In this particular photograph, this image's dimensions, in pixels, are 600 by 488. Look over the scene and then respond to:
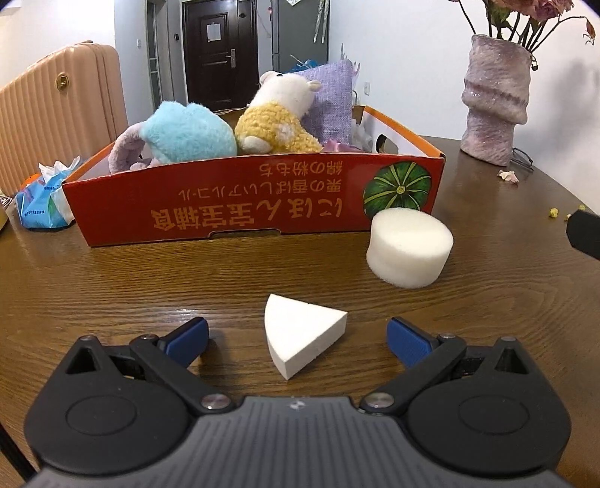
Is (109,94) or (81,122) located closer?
(81,122)

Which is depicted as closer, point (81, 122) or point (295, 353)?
point (295, 353)

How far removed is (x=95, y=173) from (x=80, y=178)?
2.5 cm

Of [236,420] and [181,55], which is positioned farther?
[181,55]

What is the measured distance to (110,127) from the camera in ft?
1.185

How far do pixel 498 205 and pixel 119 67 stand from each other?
648 millimetres

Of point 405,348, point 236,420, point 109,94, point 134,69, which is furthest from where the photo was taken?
point 134,69

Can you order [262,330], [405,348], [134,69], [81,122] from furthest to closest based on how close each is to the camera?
[134,69], [81,122], [262,330], [405,348]

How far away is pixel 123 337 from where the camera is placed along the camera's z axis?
0.146m

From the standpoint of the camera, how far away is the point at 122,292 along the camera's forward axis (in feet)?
0.576

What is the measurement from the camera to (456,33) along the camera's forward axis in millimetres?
620

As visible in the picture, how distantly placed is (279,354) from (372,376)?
0.169ft

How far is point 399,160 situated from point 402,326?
124 millimetres

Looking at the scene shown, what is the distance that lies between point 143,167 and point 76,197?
3.01 inches

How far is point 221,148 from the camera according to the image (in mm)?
207

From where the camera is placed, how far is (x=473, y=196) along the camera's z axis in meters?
0.298

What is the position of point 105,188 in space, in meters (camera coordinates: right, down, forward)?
(-0.154, -0.050, 0.181)

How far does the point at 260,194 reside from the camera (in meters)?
0.201

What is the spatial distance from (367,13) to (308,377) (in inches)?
77.15

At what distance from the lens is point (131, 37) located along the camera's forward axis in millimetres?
1810

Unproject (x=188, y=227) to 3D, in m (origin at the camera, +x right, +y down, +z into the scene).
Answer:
(-0.089, -0.019, 0.214)

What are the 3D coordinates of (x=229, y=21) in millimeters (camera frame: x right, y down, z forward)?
(-1067, -3540, 3150)

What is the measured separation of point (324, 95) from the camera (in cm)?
28.5
